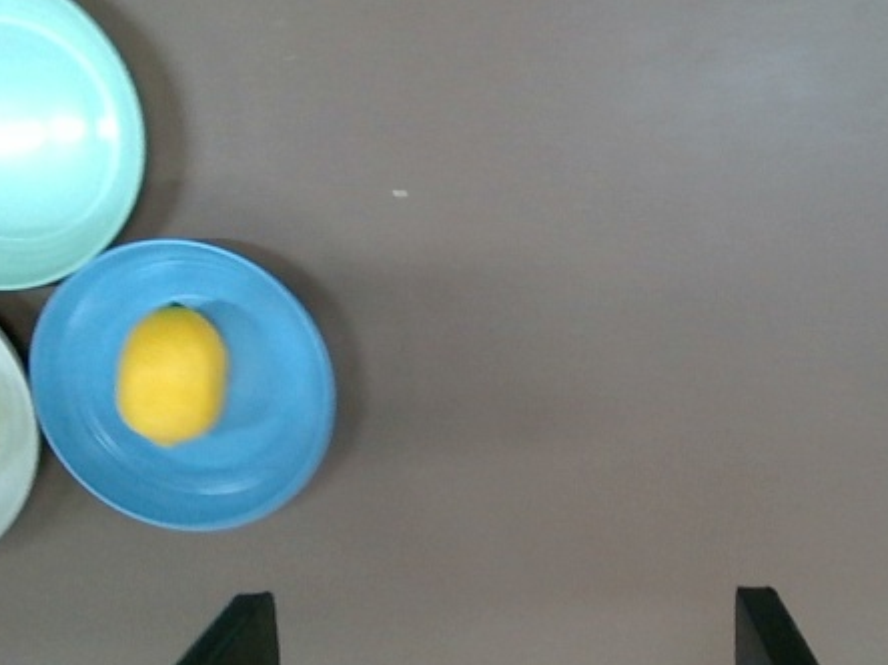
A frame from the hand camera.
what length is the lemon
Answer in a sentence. The real-world length of the lemon comes to approximately 8.7 centimetres.
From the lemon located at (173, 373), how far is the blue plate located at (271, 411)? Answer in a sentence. The straight-line distance between the lemon and the blue plate is 7.4 centimetres.
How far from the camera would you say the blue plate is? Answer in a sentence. Relative to the camera, the blue plate sits at a depth of 52.1 centimetres.
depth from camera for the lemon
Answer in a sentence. Relative to the camera, the lemon sits at a depth of 46.4 centimetres.
